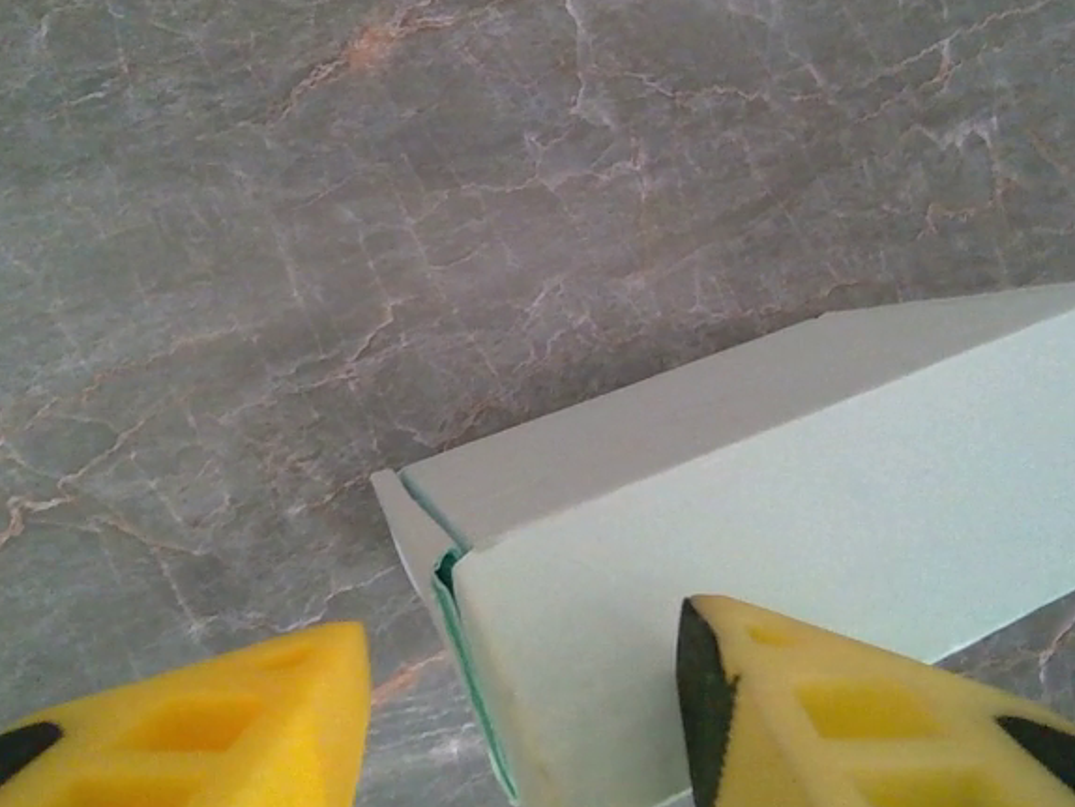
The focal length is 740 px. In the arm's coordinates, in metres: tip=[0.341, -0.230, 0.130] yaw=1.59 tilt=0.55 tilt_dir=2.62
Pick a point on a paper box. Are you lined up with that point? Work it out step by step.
Paper box: at (892, 476)
Spot straight below the gripper: (508, 622)
Gap right in the picture ~ 0.064 m
Gap up in the picture ~ 0.016 m
Picture right, in the arm's axes = (cos(yaw), sin(yaw)) = (cos(1.59), sin(1.59)) = (-0.019, 1.000)
Picture up, in the arm's axes = (-sin(yaw), cos(yaw)) = (-1.000, -0.019)
Move = gap right * picture right + gap up * picture up = 0.064 * (-0.019, 1.000) + 0.016 * (-1.000, -0.019) = (-0.017, 0.064) m
Goal = tip + move = (0.341, -0.230) + (-0.017, 0.064) = (0.324, -0.166) m
Distance to move = sqrt((-0.017)**2 + 0.064**2) = 0.066 m
Lined up (within 0.02 m)? 0.066 >= 0.02, so no
